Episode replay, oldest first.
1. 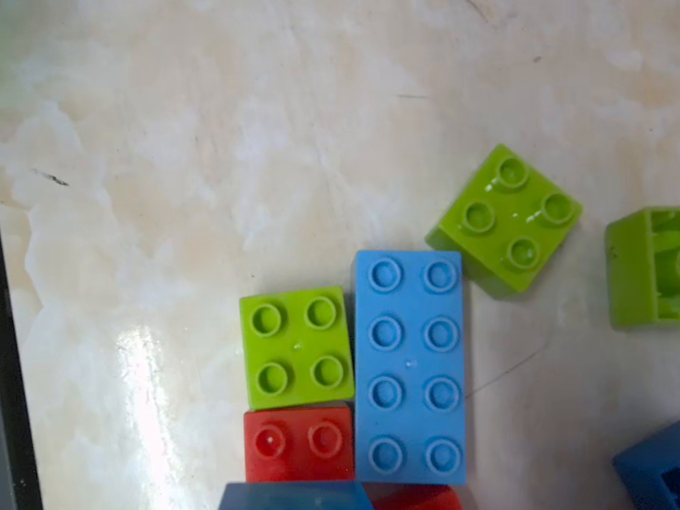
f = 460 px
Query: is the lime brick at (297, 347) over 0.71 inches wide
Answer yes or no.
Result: Yes.
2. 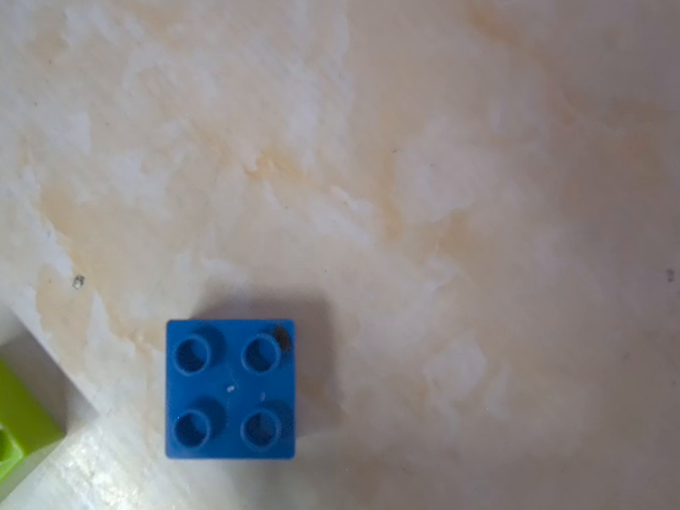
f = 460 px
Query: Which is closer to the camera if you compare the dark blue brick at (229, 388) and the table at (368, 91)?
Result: dark blue brick
